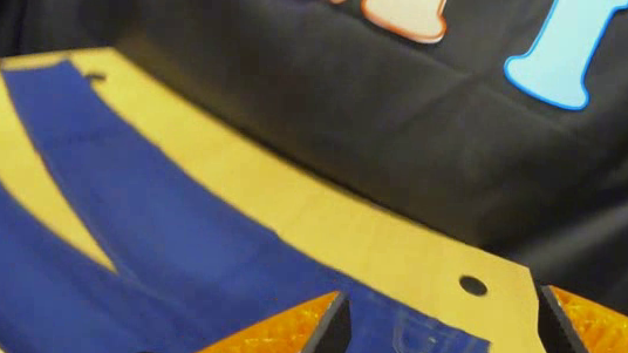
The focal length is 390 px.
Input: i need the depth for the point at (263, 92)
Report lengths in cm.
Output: I'd say 71.9cm.
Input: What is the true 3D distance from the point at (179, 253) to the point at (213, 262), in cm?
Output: Estimated: 4.2cm.
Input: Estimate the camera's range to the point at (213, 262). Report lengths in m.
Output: 0.428m, roughly.
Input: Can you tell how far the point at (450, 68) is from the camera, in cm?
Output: Roughly 56.9cm.
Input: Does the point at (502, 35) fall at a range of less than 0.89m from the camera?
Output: Yep.
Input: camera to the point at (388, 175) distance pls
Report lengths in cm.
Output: Close to 69.3cm.
